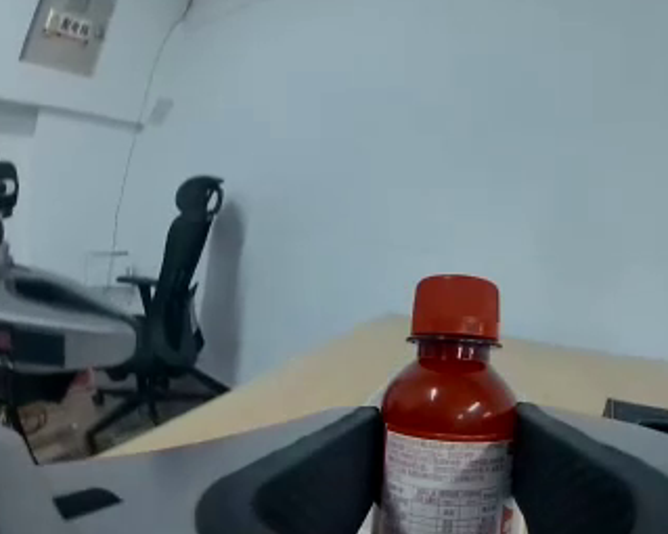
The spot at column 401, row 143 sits 104.4 centimetres from the camera.
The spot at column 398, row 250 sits 108.7 centimetres from the camera.
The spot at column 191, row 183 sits 126.6 centimetres from the camera.
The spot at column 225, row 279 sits 164.4 centimetres from the camera.
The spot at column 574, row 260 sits 74.3 centimetres from the camera.
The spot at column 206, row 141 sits 166.3 centimetres from the camera.
